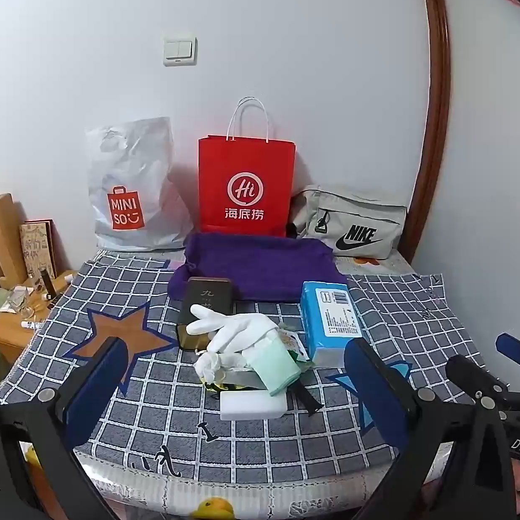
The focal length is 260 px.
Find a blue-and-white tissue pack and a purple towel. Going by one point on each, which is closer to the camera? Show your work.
Blue-and-white tissue pack: at (328, 310), depth ≈ 40.8 cm
Purple towel: at (265, 268), depth ≈ 59.8 cm
Depths: 40.8 < 59.8
Closer to the camera: blue-and-white tissue pack
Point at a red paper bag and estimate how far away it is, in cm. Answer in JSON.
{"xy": [244, 175], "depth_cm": 58.5}
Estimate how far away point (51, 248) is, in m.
0.752
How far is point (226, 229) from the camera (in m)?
0.665
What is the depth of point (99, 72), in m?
0.503
